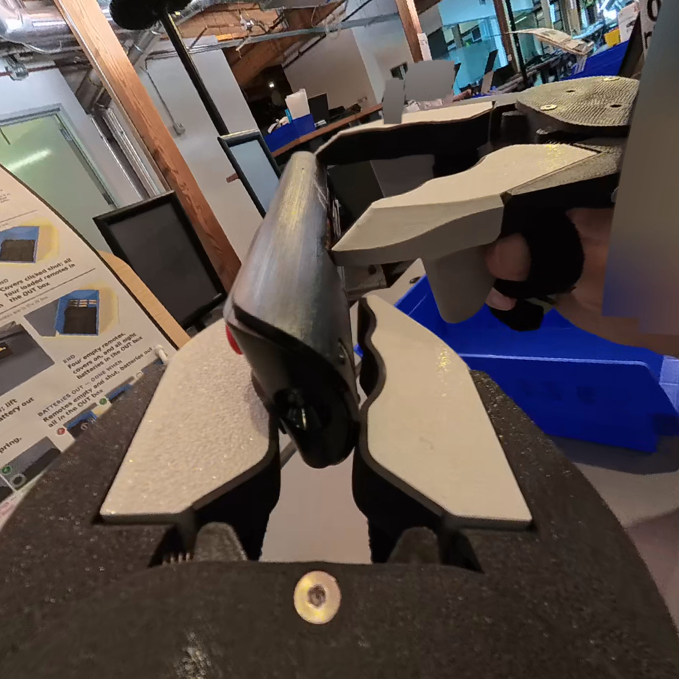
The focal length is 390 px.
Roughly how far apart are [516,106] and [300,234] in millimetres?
143

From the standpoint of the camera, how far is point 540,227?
0.14 m

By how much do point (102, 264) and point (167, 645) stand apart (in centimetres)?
46.2

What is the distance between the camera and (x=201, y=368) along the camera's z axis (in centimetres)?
9.2

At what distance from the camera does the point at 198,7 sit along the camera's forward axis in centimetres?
348.0

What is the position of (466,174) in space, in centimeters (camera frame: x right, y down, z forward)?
(4.4, -5.8, 13.5)

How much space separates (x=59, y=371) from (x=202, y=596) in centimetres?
40.9

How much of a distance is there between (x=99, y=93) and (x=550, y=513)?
4.83 m

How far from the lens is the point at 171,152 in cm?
274.9

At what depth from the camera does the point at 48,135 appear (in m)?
3.41

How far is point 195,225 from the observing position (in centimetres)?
294.4

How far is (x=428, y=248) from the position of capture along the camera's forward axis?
0.13 m

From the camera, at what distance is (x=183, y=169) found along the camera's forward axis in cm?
281.4

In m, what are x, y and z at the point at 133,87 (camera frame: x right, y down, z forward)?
(-1.431, -1.750, 2.557)

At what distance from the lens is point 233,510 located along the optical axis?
69 millimetres

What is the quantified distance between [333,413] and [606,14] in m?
7.02

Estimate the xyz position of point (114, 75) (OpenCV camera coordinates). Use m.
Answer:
(-1.513, -1.782, 2.475)

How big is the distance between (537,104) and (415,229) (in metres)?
0.10
